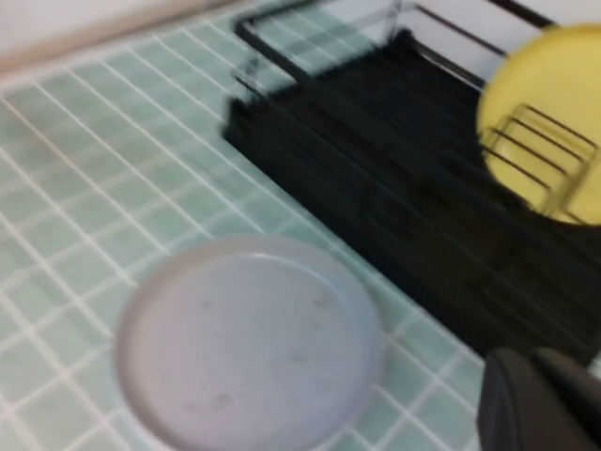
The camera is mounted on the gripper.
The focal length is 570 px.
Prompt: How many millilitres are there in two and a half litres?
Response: There are 2,500 millilitres in two and a half litres.

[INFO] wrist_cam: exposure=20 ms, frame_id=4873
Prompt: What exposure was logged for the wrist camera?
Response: 20 ms

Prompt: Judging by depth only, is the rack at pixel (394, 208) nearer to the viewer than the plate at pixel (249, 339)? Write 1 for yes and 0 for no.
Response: 0

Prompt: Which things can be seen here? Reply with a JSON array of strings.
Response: ["grey plate", "yellow plate", "black rack", "green tiled surface", "part of a dark gripper"]

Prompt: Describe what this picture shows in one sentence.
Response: A grey plate lies on a pale green tiled surface beside a black rack that has a yellow plate in it.

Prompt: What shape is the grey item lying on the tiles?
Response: It is round.

